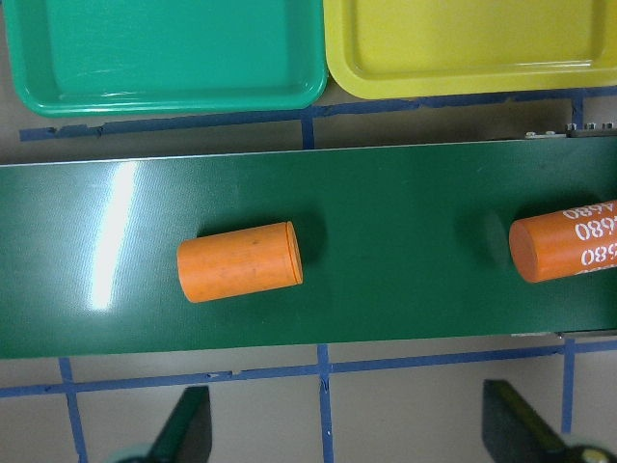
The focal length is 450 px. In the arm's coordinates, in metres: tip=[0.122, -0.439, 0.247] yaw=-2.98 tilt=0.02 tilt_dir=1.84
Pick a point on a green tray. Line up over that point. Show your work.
Green tray: at (119, 57)
Going straight down, the gripper lands at: (326, 280)
Error right in the image: about -0.170 m
Error up in the image: about 0.181 m
Image right, in the arm's axes = (cos(yaw), sin(yaw)) = (cos(-2.98), sin(-2.98)) = (-0.987, -0.161)
Image up, in the arm's axes = (-sin(yaw), cos(yaw)) = (0.161, -0.987)
Move = error right * image right + error up * image up = -0.170 * (-0.987, -0.161) + 0.181 * (0.161, -0.987) = (0.197, -0.151) m
Goal = tip + move = (0.122, -0.439) + (0.197, -0.151) = (0.319, -0.590) m
Length of the move = sqrt(0.197^2 + (-0.151)^2) = 0.248 m
Already lined up (within 0.02 m)? 0.248 >= 0.02, so no
